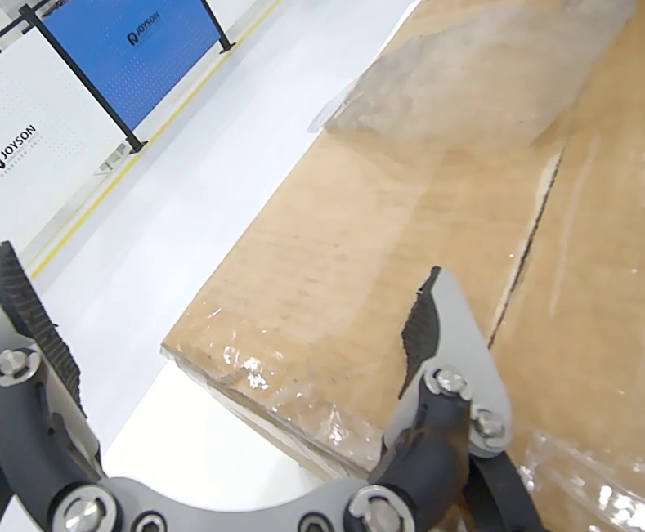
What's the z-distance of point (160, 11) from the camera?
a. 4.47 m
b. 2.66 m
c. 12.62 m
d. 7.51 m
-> b. 2.66 m
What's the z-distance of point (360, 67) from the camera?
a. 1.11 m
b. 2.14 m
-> b. 2.14 m
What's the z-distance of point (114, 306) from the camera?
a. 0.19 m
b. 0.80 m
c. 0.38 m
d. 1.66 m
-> d. 1.66 m
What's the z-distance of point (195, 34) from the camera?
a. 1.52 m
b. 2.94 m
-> b. 2.94 m
